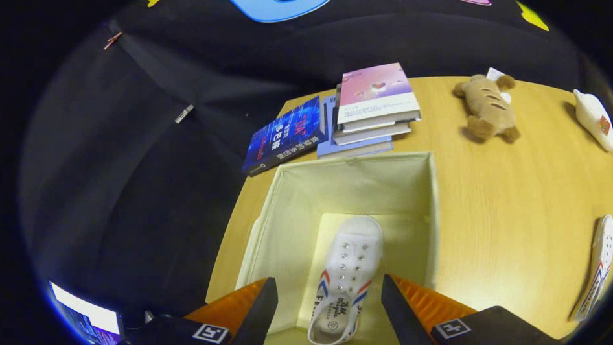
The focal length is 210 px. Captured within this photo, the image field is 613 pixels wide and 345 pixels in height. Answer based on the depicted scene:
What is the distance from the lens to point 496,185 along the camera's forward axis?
258 millimetres

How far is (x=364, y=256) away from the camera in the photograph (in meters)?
0.26

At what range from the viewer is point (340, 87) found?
0.55 m

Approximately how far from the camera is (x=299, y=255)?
0.30 meters

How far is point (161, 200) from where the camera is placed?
0.74 metres

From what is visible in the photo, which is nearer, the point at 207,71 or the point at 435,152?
the point at 435,152

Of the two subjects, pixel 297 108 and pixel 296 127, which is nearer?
pixel 296 127

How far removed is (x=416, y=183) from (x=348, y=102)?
0.28m

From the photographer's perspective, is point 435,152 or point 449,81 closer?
point 435,152

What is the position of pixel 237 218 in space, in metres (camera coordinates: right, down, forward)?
(-0.183, 0.132, 0.526)

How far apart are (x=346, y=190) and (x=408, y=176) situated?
96 millimetres

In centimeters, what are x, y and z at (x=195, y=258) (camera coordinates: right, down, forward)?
(-51.4, 41.7, 78.8)

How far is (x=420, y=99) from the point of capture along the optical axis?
0.48 metres

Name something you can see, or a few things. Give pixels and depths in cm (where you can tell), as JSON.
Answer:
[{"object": "blue book", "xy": [284, 135], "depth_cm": 53.7}, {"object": "brown plush toy", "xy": [488, 109], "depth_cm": 28.7}, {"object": "lit screen", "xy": [87, 316]}, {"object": "cream fabric storage box", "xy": [422, 176], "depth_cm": 21.2}]

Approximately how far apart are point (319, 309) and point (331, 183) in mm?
202

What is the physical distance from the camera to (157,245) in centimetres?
67.5

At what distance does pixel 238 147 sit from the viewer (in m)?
1.03

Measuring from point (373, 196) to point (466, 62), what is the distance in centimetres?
62.5
